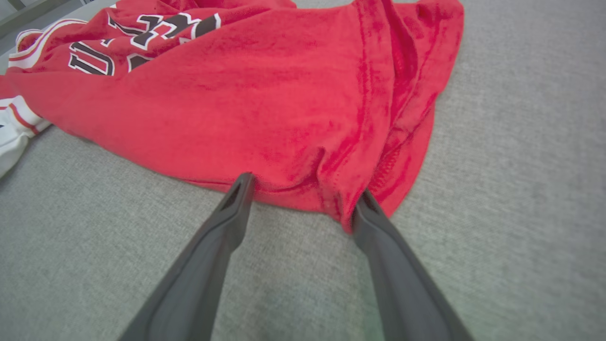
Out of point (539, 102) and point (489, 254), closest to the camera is point (489, 254).
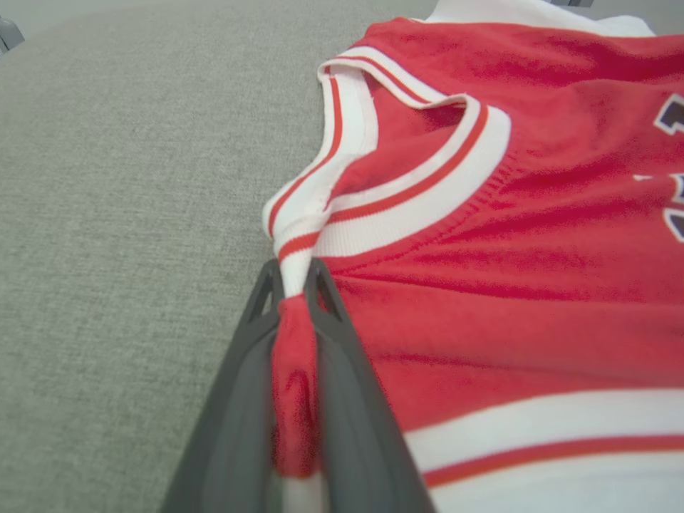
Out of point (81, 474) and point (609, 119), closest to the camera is point (81, 474).
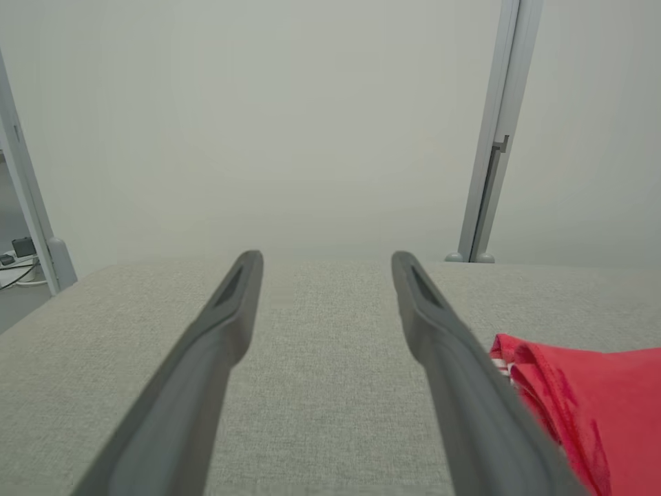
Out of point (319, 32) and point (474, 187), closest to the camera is point (319, 32).
